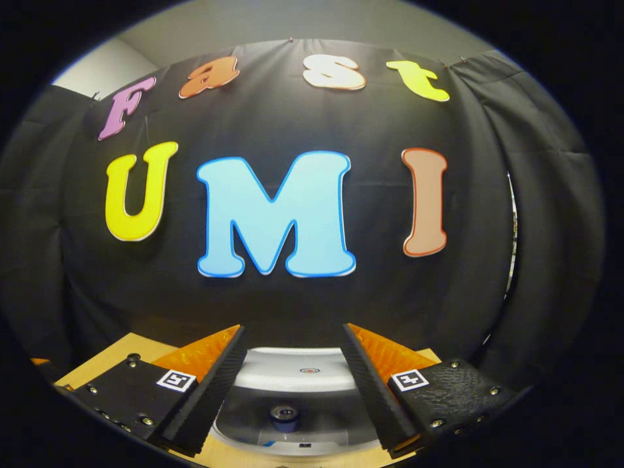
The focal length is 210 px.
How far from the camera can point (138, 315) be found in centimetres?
44.9

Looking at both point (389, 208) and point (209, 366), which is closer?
point (209, 366)

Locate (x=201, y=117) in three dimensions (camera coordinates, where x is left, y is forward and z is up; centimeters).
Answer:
(28.7, 41.5, 36.2)

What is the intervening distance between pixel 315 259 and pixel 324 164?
9.01 inches

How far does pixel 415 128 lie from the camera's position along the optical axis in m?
0.433

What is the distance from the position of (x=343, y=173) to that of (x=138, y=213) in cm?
53.4

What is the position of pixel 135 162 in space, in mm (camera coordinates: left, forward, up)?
(507, 401, 248)

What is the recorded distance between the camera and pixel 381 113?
43.0cm

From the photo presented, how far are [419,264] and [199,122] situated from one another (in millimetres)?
714

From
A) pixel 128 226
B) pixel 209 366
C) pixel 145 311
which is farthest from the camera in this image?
pixel 145 311

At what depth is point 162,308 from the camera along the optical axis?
0.443 m

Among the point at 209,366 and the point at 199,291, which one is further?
the point at 199,291

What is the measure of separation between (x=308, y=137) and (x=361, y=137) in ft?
0.411

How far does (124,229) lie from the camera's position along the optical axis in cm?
39.8

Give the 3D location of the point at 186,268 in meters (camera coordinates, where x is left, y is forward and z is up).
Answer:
(0.302, 0.428, -0.095)

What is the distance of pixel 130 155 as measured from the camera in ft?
1.303

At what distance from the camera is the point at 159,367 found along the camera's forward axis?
0.185 feet

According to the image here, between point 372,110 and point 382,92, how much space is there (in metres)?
0.106

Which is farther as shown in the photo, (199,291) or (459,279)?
(459,279)

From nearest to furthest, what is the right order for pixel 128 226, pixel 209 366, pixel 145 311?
pixel 209 366, pixel 128 226, pixel 145 311

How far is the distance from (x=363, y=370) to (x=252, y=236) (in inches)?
14.53

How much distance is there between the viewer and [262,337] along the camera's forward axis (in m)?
0.460

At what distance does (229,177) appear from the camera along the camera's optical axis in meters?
0.412
